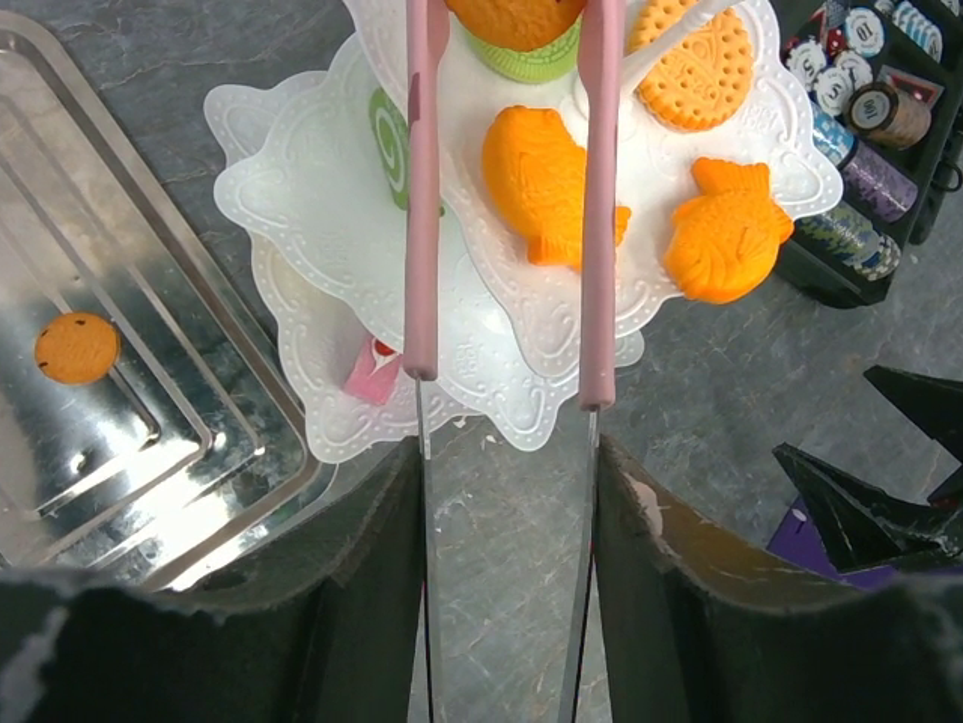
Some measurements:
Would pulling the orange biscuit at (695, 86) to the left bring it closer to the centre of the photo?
Yes
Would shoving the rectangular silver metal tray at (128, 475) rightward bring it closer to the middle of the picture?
Yes
